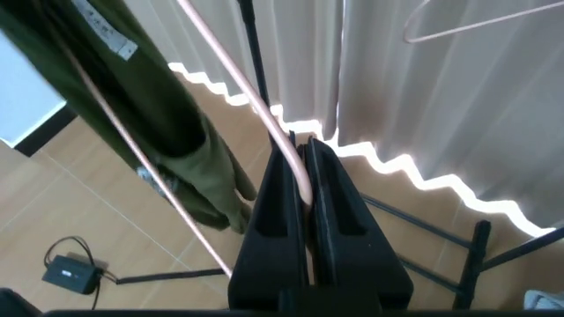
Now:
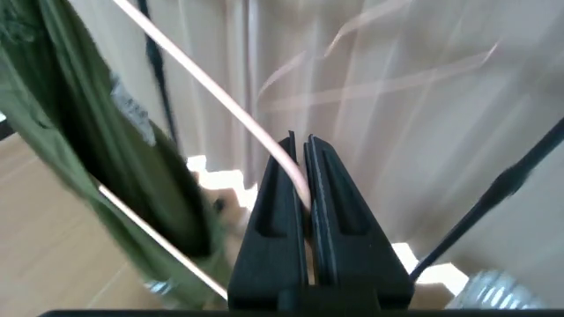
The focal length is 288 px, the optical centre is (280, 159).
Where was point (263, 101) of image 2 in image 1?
[353, 38]
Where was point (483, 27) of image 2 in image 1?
out of view
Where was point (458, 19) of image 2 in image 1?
out of view
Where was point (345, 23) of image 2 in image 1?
out of view
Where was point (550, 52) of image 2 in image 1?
out of view
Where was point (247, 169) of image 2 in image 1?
[329, 115]
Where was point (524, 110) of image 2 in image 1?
out of view
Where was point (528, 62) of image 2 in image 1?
out of view
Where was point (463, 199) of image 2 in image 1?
out of view
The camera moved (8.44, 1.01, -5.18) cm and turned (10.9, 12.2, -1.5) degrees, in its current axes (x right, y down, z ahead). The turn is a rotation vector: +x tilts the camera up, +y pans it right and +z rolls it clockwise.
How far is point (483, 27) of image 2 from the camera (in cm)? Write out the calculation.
In image 1: out of view, so can't triangulate
Estimated depth ≈ 57.3 cm
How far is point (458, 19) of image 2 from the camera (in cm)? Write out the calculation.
In image 1: out of view, so can't triangulate
Estimated depth ≈ 57.8 cm
